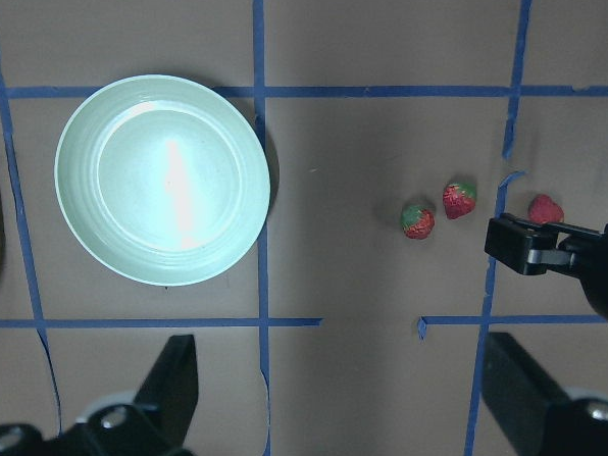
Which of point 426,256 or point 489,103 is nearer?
point 489,103

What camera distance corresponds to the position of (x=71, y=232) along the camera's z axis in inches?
17.57

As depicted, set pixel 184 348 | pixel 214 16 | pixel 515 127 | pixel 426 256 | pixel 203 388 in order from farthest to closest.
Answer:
pixel 203 388 > pixel 426 256 > pixel 515 127 > pixel 214 16 > pixel 184 348

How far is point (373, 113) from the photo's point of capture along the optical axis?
1.474 ft

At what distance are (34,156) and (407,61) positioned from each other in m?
0.36

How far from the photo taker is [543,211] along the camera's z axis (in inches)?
17.93

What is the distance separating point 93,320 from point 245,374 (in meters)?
0.17

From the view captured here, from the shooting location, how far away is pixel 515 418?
0.400 feet

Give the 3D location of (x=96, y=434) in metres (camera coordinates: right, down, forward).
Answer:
(-0.041, 0.041, 0.094)

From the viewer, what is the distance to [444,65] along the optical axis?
0.44 metres

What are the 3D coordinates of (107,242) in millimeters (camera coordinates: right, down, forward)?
(-191, 14, 464)

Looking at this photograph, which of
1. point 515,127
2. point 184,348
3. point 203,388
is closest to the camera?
point 184,348

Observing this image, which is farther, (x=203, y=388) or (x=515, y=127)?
(x=203, y=388)

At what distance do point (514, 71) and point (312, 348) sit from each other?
0.34 m

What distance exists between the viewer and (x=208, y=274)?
466 mm

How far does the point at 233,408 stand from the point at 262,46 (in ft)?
1.27

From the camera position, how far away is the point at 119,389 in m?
0.53

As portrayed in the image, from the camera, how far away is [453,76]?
0.44m

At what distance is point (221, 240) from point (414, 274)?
20.1 centimetres

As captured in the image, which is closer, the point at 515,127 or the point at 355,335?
the point at 515,127

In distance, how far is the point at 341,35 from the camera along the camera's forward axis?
16.89 inches

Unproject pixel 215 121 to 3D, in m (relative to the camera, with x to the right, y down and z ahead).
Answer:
(-0.081, -0.097, 0.438)

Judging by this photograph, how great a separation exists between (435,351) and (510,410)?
0.42 metres
